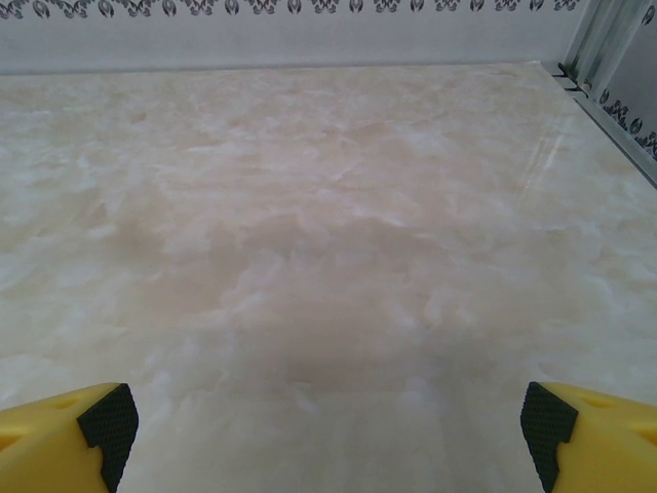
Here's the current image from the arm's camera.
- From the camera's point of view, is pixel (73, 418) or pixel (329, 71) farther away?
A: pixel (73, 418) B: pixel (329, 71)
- B: pixel (329, 71)
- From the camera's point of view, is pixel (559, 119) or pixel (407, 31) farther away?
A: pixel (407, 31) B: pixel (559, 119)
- A: pixel (407, 31)
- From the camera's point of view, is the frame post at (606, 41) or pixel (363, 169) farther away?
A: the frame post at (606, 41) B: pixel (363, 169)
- A: the frame post at (606, 41)
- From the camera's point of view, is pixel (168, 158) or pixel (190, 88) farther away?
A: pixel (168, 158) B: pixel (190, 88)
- B: pixel (190, 88)
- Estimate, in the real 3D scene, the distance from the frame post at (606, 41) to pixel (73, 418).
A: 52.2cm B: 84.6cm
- A: 52.2cm
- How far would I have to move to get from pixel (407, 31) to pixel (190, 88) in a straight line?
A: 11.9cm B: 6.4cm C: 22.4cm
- C: 22.4cm
